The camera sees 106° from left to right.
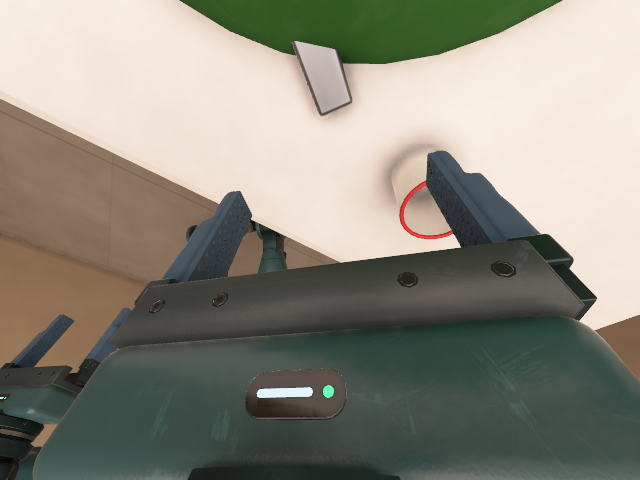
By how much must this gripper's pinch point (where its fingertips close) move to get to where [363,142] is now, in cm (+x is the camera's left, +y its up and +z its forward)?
(-6.2, 12.1, 23.5)

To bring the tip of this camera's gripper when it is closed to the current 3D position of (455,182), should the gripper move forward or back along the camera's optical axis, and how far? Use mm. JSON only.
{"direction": "back", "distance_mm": 43}

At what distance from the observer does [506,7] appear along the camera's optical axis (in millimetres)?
250

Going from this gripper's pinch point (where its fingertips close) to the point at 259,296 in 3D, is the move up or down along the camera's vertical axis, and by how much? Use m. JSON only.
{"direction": "down", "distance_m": 0.047}

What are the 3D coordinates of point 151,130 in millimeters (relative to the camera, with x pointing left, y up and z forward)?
(268, 174, 388)

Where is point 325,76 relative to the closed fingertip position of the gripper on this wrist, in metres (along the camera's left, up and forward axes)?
(-0.001, 0.175, 0.160)

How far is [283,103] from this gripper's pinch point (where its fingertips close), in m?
0.27

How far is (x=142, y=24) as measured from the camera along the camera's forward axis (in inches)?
11.94

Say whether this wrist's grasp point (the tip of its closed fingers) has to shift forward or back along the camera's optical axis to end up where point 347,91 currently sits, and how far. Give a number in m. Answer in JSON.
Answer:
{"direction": "forward", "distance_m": 0.170}

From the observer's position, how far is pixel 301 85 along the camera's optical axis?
338 millimetres

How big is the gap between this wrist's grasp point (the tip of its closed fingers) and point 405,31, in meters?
0.24

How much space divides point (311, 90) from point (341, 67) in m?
0.04

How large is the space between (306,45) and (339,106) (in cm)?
7.7

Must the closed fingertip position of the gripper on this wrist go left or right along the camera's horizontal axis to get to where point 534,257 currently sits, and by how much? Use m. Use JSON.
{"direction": "right", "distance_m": 0.042}

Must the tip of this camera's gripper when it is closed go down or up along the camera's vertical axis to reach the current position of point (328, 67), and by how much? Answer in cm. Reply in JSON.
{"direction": "up", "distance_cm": 18.2}

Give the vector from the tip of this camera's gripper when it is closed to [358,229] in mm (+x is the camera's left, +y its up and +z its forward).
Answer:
(-72, -11, 350)

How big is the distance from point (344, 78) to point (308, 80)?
0.05 meters

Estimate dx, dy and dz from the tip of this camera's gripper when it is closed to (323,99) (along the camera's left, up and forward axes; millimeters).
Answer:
(2, 156, 177)

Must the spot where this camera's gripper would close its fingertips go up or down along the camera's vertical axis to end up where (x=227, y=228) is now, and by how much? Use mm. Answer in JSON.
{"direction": "down", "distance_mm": 26}

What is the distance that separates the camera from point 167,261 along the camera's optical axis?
1741 millimetres
